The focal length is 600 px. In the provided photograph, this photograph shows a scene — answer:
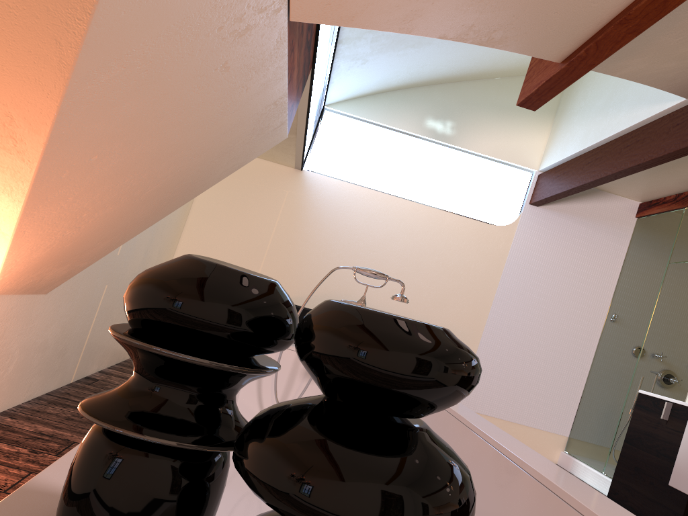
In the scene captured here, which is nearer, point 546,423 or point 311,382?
point 311,382

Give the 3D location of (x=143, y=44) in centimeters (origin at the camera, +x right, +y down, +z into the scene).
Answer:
(-43, -51, 127)

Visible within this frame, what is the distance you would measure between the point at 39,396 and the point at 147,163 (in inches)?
68.4

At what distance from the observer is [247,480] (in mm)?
335

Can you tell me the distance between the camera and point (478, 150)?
214 inches

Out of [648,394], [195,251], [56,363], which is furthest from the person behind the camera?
[195,251]

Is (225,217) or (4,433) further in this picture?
(225,217)

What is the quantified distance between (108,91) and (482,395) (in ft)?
15.2

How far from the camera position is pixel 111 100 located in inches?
55.5

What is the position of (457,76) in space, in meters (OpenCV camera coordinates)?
(1.02, -1.83, 5.31)

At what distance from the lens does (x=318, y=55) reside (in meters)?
3.50

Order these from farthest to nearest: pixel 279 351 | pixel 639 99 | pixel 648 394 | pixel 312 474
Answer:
pixel 639 99, pixel 648 394, pixel 279 351, pixel 312 474

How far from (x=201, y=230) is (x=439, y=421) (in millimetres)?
3791

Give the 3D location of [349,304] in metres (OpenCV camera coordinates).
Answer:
(0.00, 0.01, 0.36)

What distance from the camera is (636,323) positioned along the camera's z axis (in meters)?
4.98

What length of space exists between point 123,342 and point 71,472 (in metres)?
0.09

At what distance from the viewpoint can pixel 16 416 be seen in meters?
2.66

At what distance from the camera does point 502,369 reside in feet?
17.7

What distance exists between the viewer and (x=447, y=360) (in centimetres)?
33

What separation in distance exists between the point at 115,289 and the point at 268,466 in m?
3.70

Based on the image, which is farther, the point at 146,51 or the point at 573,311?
the point at 573,311

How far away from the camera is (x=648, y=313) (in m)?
4.86

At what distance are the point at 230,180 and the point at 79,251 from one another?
2.91m
